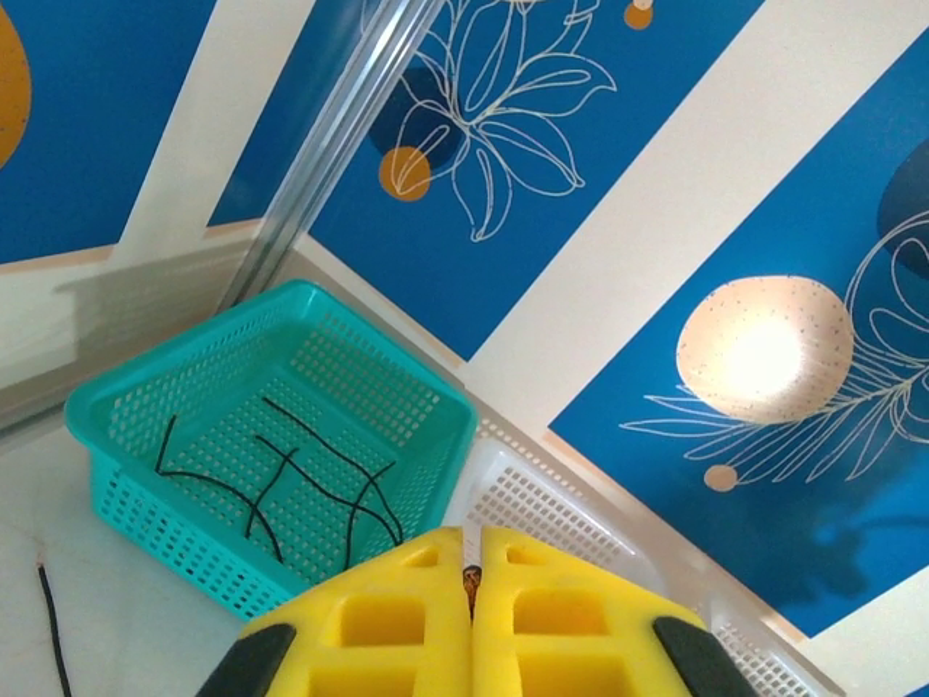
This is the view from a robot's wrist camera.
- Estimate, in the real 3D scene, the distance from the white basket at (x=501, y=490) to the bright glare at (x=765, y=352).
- 321 millimeters
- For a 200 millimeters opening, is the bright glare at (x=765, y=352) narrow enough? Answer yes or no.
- Yes
